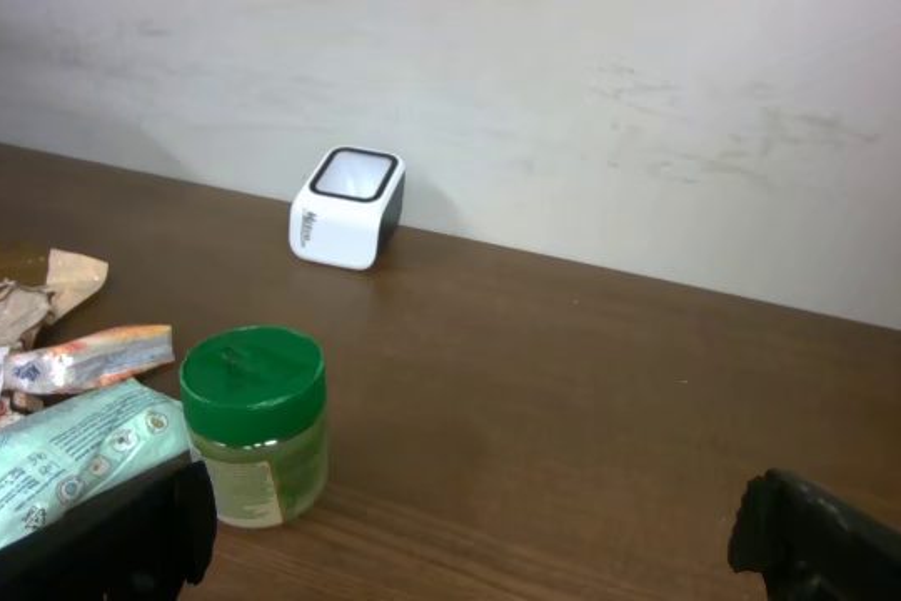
estimated depth of the green-lidded jar	258 millimetres
the green-lidded jar end-to-end length	100 millimetres
the green-lidded jar grasp width	61 millimetres
